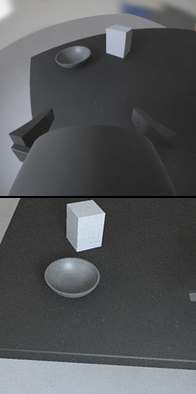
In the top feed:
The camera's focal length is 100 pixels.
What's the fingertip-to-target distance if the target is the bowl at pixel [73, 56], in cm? 25.6 cm
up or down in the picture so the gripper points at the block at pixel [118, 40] up
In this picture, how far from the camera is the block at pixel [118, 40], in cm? 26.6 cm
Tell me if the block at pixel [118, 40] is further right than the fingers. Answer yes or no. yes
